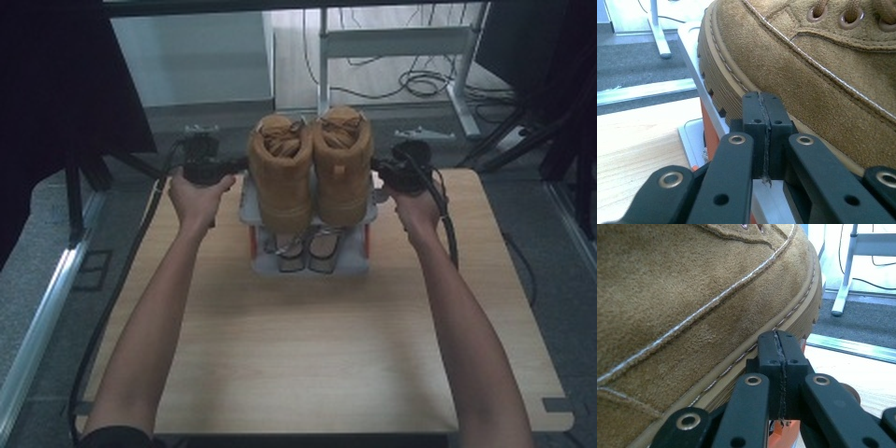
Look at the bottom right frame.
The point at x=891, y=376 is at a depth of 29.1 centimeters.
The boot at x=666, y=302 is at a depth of 8.8 centimeters.
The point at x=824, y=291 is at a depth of 151.5 centimeters.
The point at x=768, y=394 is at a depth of 6.4 centimeters.
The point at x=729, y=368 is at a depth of 9.8 centimeters.
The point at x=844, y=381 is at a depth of 30.1 centimeters.
